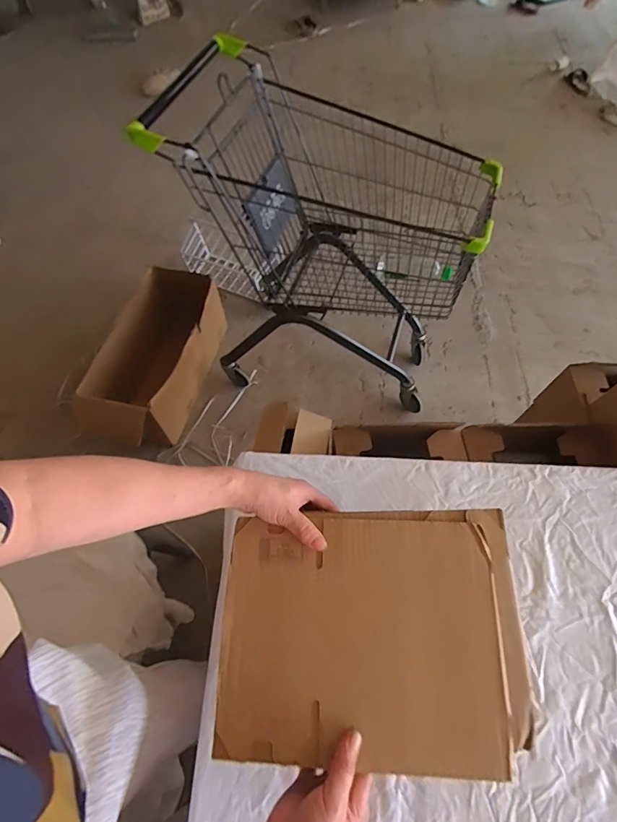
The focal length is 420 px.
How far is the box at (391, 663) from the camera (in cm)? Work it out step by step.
Opposite edges: (219, 649), (525, 649)
Real span ≈ 32.5 cm
Span in the image = 525 - 219 = 306 px
Depth = focal length * real span / span in the image = 420 * 32.5 / 306 = 44.6 cm
